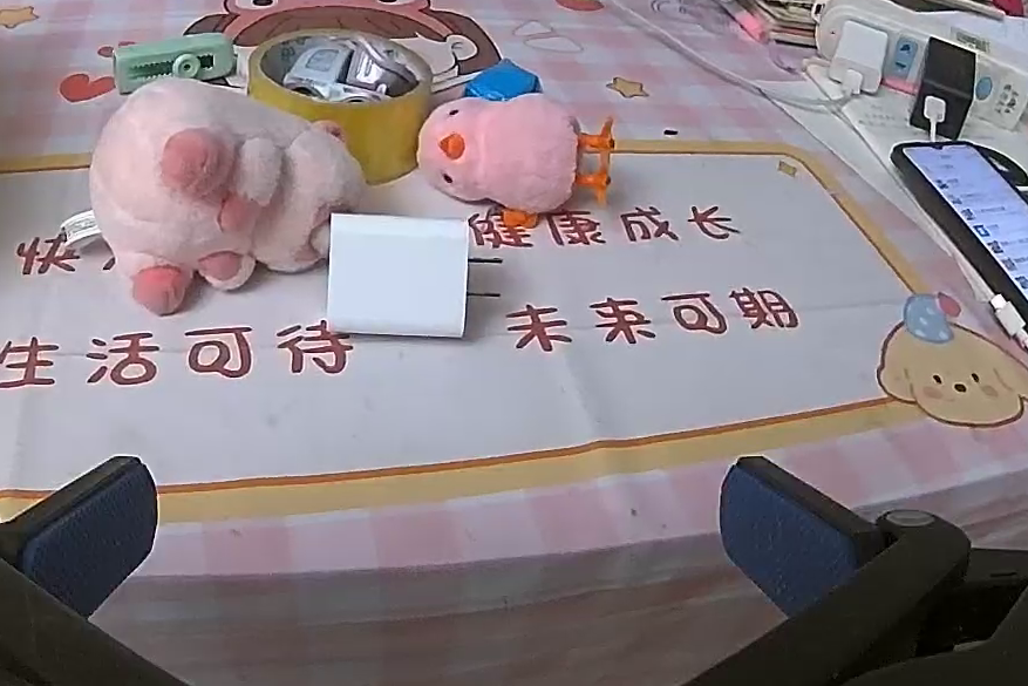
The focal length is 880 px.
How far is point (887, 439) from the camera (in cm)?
31.7
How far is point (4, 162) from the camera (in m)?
0.393
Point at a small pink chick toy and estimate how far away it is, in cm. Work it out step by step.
Position in the image: (514, 153)
Edge pixels: (504, 215), (524, 95)
Span in pixels = √((524 - 504)² + (215 - 95)²) = 122 px
True span ≈ 5.4 cm
Distance from the camera = focal length × true span / span in pixels = 880 × 5.4 / 122 = 39.0 cm
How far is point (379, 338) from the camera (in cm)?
33.2
